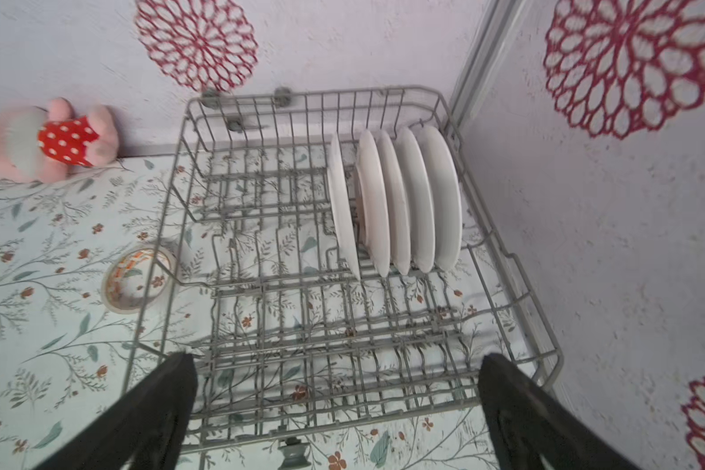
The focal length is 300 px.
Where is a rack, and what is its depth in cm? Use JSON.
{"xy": [322, 351], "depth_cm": 36.9}
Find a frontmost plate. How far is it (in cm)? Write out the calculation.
Pixel: (337, 187)
Edge pixels: (330, 144), (351, 270)
Size in the image = sqrt((351 - 330)**2 + (270 - 144)**2) = 128 px
True size ~ 13.6 cm
Distance = focal length * true size / size in the image = 300 * 13.6 / 128 = 31.9 cm
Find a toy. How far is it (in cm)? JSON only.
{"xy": [32, 142], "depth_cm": 47.1}
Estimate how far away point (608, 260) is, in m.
0.34
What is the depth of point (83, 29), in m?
0.43
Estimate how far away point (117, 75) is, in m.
0.48
